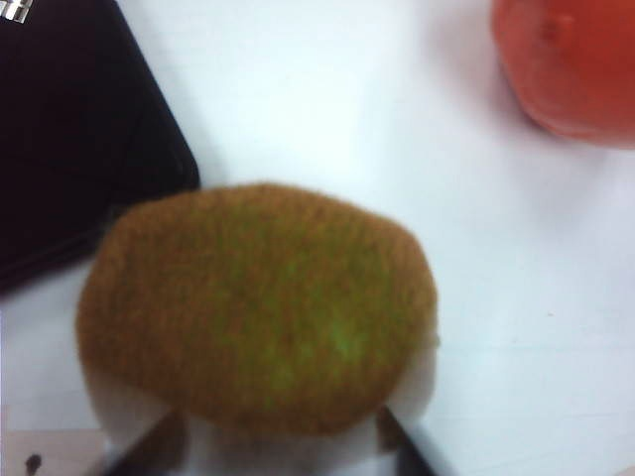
**Is the black phone inside 3 cm of the manipulator's finger tips? Answer in JSON.**
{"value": false}

**tool tip to the orange-red round fruit, in tool frame
(in cm) Answer in JSON. Use signs: + is right and up and forward.**
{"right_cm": 6.3, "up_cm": 6.4, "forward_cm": 4.7}

